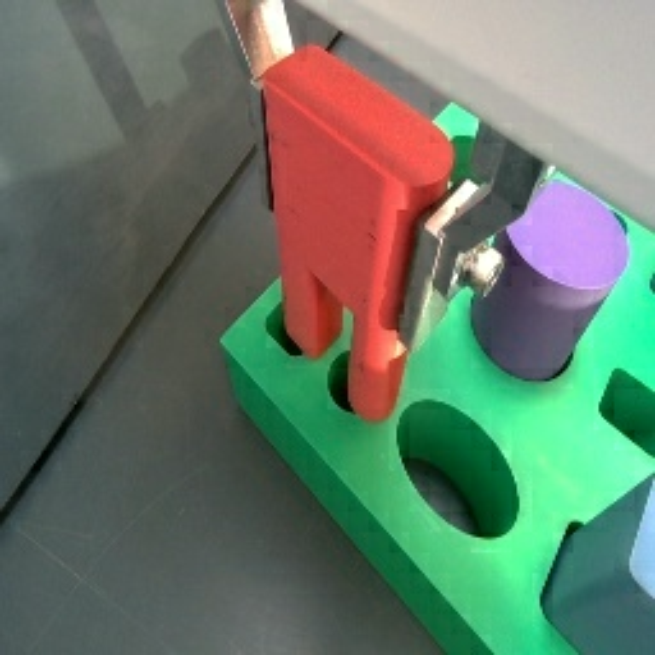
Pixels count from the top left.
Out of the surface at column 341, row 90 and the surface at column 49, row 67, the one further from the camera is the surface at column 49, row 67.
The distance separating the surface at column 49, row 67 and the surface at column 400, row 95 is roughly twelve inches.
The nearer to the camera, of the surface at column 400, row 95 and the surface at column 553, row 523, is the surface at column 553, row 523.
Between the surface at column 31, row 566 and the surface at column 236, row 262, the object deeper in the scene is the surface at column 236, row 262.
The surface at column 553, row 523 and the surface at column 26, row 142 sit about twelve inches from each other.
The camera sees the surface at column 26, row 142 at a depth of nine inches.
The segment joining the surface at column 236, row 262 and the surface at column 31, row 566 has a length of seven inches.
